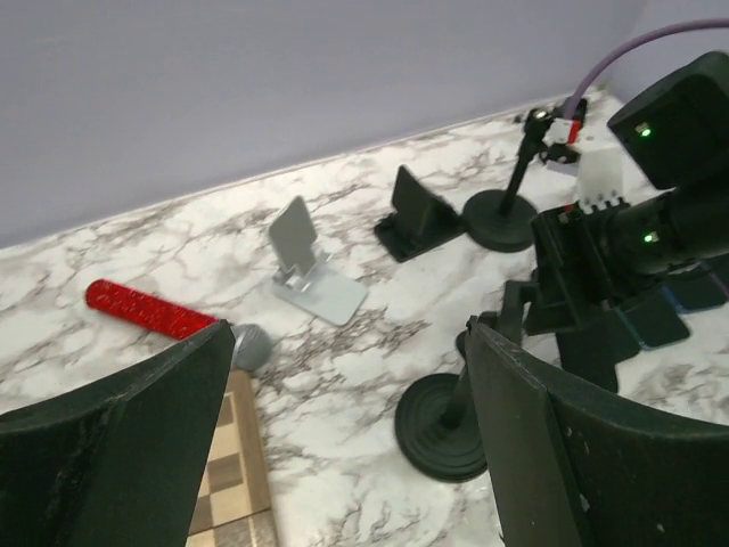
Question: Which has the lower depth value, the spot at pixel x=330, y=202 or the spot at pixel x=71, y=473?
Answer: The spot at pixel x=71, y=473 is closer to the camera.

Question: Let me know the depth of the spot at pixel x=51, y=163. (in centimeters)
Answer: Approximately 55.5 centimeters.

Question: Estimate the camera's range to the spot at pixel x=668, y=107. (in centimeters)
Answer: I'd estimate 27.3 centimeters.

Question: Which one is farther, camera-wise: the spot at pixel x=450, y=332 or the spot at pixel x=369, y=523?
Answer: the spot at pixel x=450, y=332

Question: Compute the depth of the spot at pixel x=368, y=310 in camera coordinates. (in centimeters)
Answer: Somewhere near 55.3 centimeters.

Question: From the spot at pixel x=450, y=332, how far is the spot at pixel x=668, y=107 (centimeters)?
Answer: Straight line: 32.6 centimeters.

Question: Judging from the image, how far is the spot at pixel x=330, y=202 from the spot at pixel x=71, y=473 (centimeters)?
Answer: It comes to 61.0 centimeters.

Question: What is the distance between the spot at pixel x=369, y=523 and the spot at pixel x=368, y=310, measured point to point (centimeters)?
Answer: roughly 23.5 centimeters

